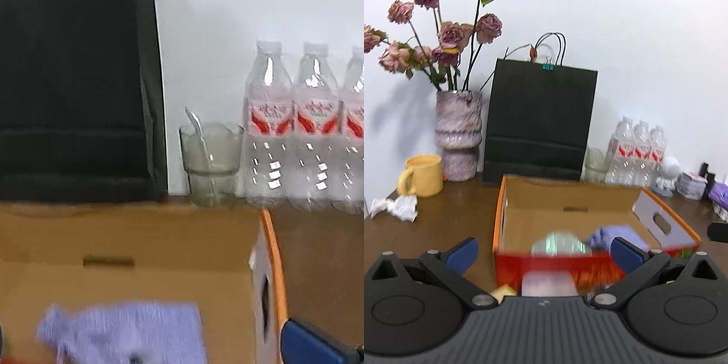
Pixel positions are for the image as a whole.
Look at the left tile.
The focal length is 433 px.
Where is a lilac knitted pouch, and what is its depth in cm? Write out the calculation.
Pixel: (136, 336)
Edges: (39, 338), (205, 345)
Span in the image = √((205 - 39)² + (345 - 338)²) = 166 px
Actual span ≈ 13.4 cm
Depth = focal length × actual span / span in the image = 433 × 13.4 / 166 = 35.0 cm
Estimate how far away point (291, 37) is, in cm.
52.1
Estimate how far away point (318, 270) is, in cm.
43.9
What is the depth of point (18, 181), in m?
0.579
